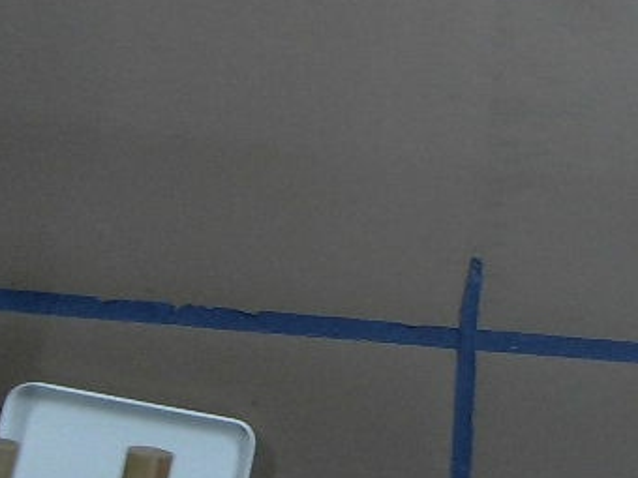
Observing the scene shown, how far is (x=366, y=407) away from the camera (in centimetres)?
40.4

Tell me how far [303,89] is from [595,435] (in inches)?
8.42

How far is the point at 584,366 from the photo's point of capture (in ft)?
1.336

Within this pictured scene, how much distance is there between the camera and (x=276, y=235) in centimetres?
41.2

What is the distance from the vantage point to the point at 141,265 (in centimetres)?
41.0

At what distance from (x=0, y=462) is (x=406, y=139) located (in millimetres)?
226

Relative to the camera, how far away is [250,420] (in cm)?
40.4

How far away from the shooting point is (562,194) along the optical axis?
415 millimetres

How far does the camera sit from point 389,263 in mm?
411

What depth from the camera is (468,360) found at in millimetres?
407

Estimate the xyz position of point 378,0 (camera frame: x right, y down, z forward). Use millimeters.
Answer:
(29, -118, 423)

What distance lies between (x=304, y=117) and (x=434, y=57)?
70mm

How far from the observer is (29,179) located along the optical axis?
41.3 centimetres

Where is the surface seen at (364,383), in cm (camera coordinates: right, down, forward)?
(2.1, 6.6, 40.5)

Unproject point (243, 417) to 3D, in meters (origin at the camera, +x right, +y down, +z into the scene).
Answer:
(-0.033, 0.079, 0.404)

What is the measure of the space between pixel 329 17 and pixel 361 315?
14.5 centimetres

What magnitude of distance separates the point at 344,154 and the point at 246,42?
72mm

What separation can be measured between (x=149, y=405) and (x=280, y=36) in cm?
17.9
